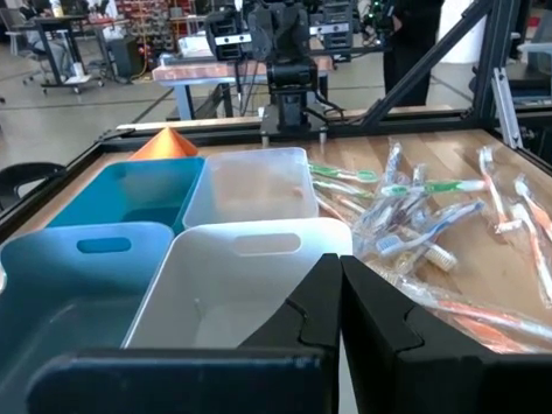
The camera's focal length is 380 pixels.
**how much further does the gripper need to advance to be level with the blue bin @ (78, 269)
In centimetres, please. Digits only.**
20.1

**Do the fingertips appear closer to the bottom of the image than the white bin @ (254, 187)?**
yes

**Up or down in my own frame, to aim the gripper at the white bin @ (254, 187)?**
down

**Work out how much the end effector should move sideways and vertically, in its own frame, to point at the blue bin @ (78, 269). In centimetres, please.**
left 21.4; down 10.7

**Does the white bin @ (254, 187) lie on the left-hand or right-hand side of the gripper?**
left

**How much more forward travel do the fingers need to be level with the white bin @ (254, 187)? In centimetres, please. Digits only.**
40.7

